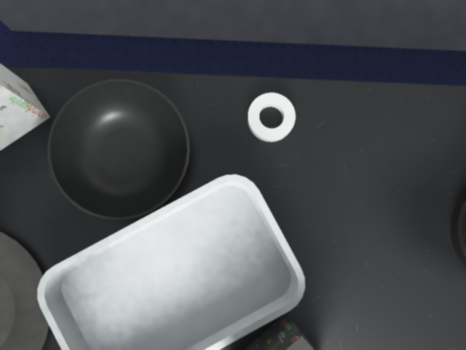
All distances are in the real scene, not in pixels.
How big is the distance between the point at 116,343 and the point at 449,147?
49.2 cm

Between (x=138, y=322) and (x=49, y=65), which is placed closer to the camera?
(x=138, y=322)

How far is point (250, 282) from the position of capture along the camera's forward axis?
32.36 inches

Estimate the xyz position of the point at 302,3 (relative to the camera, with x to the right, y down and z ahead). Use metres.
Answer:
(0.150, -0.370, 1.407)

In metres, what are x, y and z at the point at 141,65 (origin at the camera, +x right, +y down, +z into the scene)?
(-0.238, -0.283, 1.695)

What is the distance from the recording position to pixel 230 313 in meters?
0.82

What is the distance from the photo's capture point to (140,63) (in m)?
1.70

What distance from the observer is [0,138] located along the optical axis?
2.595 ft

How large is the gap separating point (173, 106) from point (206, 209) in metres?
0.14

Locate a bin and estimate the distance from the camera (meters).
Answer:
(177, 276), 0.821 meters

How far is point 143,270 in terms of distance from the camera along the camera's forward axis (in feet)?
2.69

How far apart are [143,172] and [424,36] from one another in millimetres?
1030

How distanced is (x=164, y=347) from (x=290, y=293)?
6.88 inches

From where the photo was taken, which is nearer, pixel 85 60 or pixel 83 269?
pixel 83 269

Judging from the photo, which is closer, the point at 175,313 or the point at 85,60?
the point at 175,313

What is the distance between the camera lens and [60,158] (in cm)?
79.7

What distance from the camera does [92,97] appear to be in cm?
80.2

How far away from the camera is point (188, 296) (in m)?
0.82
